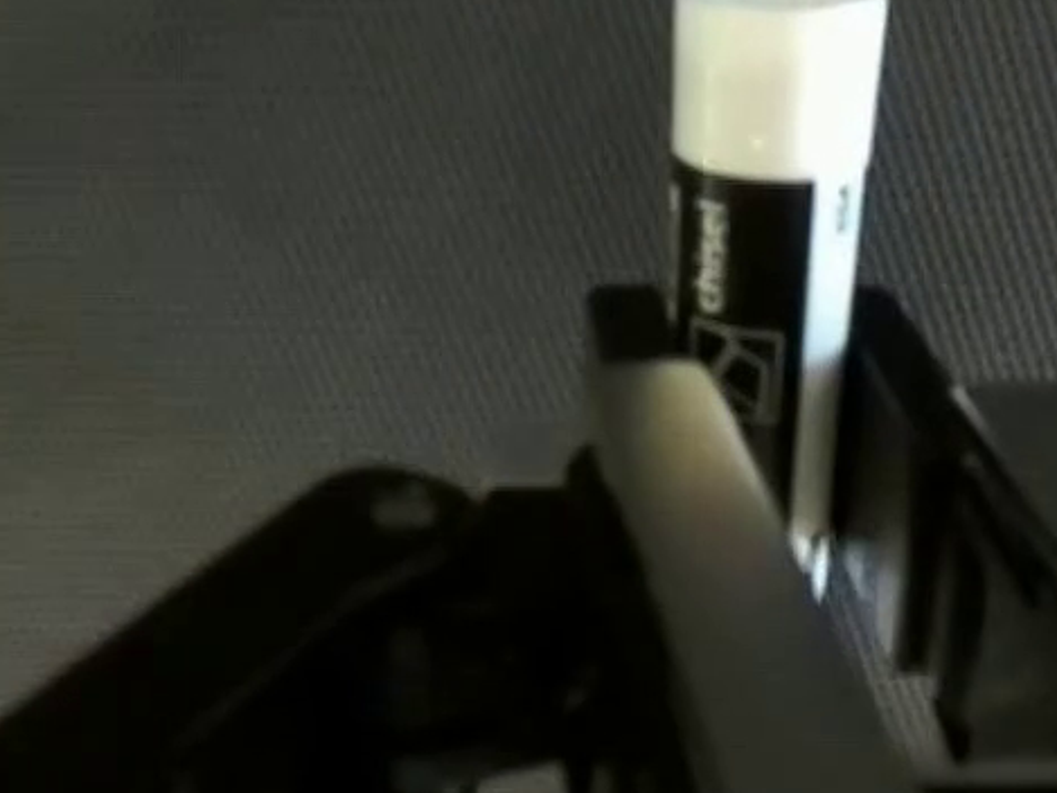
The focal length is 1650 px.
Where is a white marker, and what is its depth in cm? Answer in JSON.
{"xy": [776, 30], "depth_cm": 13.7}
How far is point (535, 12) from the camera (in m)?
0.186
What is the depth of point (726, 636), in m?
0.096
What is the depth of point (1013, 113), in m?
0.187
